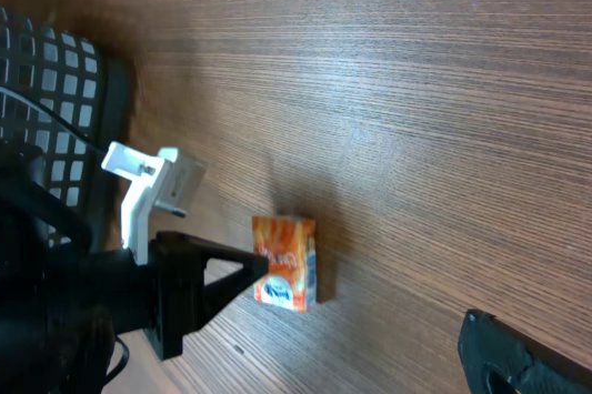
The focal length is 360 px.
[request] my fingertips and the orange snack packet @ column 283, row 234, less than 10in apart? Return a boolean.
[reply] true
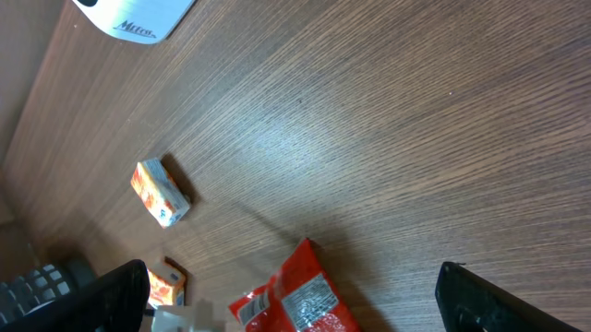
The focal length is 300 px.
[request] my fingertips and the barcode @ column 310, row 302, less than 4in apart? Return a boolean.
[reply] false
